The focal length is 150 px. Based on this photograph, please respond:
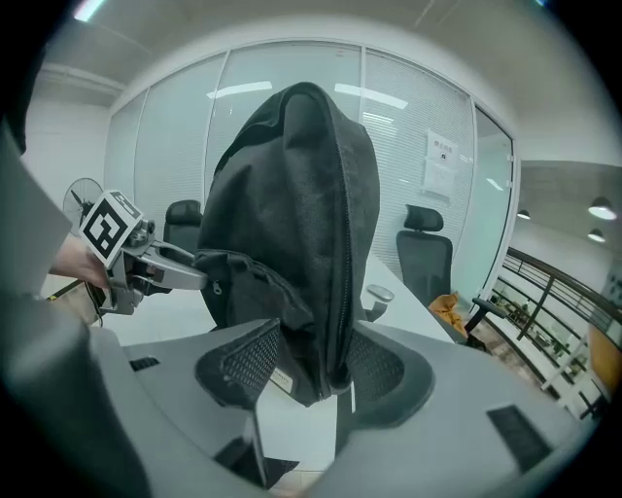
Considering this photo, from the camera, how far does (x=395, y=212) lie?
0.947 metres

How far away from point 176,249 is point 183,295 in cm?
26.1

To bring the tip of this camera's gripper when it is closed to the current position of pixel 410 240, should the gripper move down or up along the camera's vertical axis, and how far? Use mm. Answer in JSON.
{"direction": "up", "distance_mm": 95}

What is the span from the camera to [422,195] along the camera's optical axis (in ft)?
2.954

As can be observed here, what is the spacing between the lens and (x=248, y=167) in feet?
0.450

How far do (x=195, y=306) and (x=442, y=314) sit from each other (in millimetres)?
1149

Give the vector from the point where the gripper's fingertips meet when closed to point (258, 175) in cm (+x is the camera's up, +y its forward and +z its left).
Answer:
(12.5, 2.7, 4.7)

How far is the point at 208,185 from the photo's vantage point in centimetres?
90.1

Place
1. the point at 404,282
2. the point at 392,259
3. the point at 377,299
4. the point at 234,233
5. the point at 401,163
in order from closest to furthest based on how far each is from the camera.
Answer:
1. the point at 234,233
2. the point at 377,299
3. the point at 404,282
4. the point at 401,163
5. the point at 392,259

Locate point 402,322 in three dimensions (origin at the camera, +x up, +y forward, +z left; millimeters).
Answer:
(-218, 360, -263)

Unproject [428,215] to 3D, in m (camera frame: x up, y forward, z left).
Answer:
(0.221, 0.848, -0.800)

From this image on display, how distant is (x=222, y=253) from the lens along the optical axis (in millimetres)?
159

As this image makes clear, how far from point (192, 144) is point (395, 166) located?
59.08 inches

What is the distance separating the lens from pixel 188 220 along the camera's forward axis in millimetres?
801

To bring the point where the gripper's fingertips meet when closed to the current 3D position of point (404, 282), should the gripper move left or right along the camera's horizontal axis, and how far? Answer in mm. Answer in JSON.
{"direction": "right", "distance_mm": 531}

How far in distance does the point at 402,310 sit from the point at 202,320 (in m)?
0.579

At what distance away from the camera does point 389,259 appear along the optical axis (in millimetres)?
1054

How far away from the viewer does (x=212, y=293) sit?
20.0 centimetres

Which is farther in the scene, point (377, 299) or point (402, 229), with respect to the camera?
point (402, 229)

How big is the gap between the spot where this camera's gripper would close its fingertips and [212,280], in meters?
0.164

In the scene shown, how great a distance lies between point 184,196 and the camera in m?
0.923

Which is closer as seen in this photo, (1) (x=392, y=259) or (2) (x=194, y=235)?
(2) (x=194, y=235)

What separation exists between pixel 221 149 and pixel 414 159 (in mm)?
1370

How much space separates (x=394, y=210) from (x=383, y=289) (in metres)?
0.690

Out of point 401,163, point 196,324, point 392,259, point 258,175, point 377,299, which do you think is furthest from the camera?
point 392,259

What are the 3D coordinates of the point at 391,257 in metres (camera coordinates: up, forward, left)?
(-0.076, 1.049, -0.608)

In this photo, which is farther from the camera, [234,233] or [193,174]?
[193,174]
